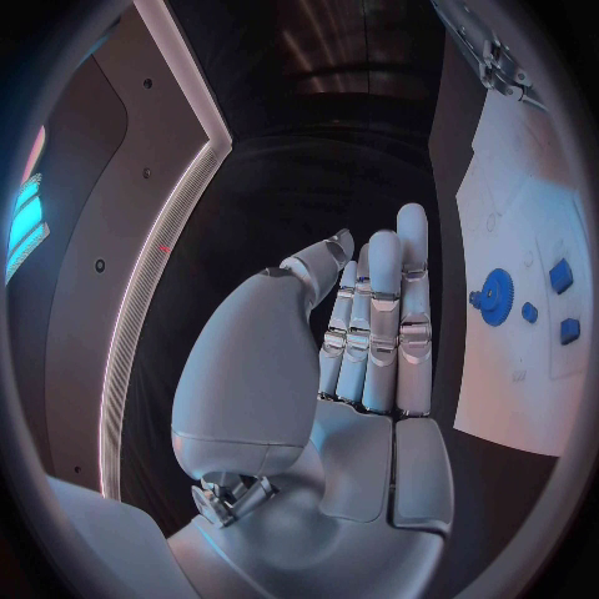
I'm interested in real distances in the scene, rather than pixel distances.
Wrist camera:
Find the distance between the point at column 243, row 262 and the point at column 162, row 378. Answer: 36.3 in
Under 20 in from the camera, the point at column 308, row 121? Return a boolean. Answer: false
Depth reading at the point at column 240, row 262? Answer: 35.7 in
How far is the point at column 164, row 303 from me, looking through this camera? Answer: 45.6 in
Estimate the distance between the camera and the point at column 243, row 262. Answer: 35.2 in
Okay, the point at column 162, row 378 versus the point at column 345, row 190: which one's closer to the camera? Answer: the point at column 345, row 190
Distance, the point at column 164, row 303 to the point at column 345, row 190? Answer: 59.8 in
